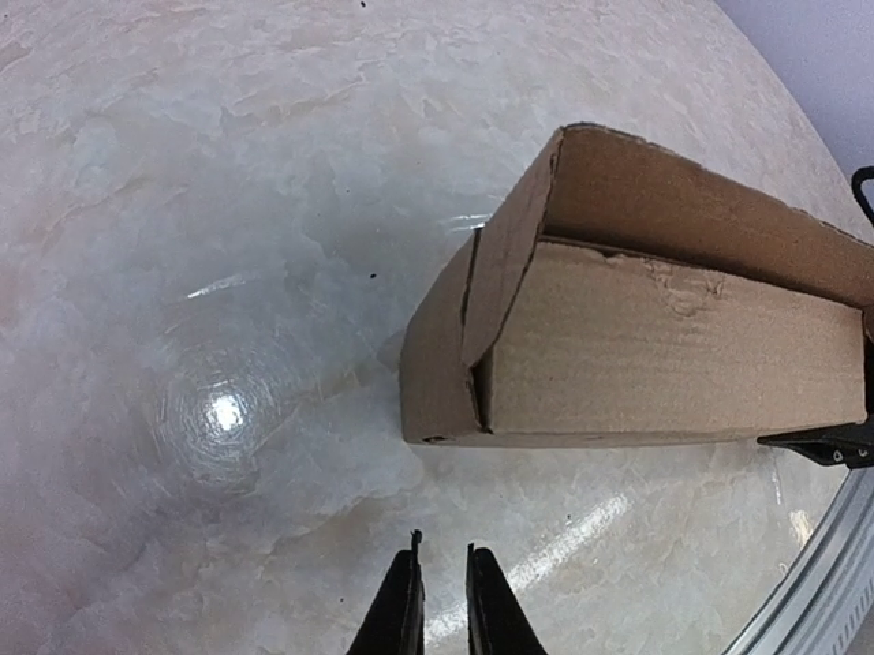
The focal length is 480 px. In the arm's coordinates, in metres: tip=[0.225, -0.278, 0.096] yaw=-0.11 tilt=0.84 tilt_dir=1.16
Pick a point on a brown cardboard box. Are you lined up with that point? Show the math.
Brown cardboard box: at (544, 341)
Going straight down, the gripper lands at: (372, 533)
Error right in the image ≈ 0.024 m
Error up in the image ≈ 0.050 m
Image right, in the arm's axes = (cos(yaw), sin(yaw)) = (cos(-0.11), sin(-0.11)) = (0.994, -0.110)
Image up, in the arm's axes = (-sin(yaw), cos(yaw)) = (0.110, 0.994)
Move = error right · image right + error up · image up = 0.024 · (0.994, -0.110) + 0.050 · (0.110, 0.994) = (0.029, 0.047) m
Goal = tip + move = (0.225, -0.278) + (0.029, 0.047) = (0.254, -0.231) m
Length of the move = √(0.029² + 0.047²) = 0.055 m
Lined up (within 0.02 m)? 0.055 ≥ 0.02, so no
